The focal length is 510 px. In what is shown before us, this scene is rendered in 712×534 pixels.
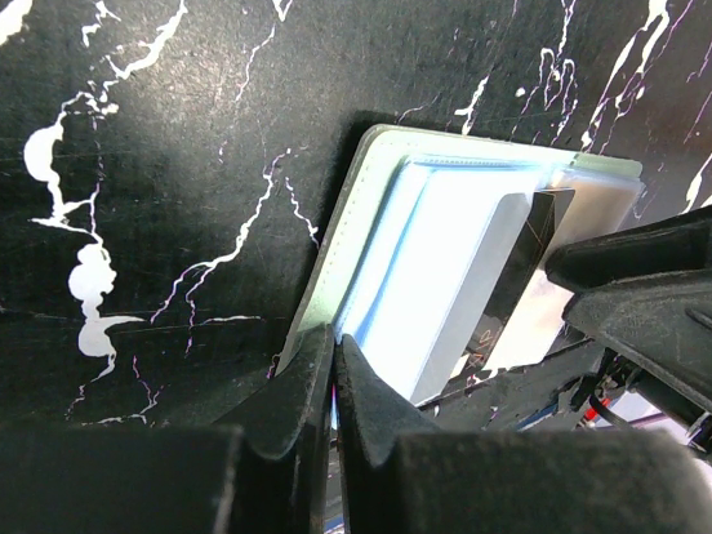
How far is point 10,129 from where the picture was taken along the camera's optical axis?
75mm

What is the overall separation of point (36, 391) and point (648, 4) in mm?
198

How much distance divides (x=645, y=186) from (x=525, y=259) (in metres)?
0.100

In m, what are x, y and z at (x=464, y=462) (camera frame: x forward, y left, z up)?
(0.033, -0.007, -0.013)

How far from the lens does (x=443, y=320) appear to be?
168 millimetres

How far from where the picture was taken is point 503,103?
14.3cm

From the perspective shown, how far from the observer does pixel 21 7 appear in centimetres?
6.8

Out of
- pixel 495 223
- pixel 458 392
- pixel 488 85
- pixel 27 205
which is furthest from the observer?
pixel 458 392

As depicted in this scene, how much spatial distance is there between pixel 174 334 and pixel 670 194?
0.855 ft

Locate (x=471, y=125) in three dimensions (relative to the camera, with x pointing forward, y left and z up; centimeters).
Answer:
(14.0, -3.1, 3.8)

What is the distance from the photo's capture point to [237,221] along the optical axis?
110 mm

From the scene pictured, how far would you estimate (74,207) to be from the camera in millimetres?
87

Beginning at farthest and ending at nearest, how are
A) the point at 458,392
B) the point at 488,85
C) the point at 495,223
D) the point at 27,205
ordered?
the point at 458,392 > the point at 495,223 > the point at 488,85 > the point at 27,205

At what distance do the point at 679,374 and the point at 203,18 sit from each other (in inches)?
6.89

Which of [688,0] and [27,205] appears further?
[688,0]

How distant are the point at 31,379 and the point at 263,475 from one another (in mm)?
84

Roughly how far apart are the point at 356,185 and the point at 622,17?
103mm

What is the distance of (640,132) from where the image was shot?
0.205 meters

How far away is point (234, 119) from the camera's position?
0.317ft

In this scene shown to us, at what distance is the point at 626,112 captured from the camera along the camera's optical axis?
0.189 m

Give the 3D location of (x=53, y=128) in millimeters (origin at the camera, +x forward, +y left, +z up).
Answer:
(78, 48, 22)

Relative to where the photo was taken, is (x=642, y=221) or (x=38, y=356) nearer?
(x=38, y=356)

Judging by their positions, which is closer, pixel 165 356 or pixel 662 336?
pixel 165 356
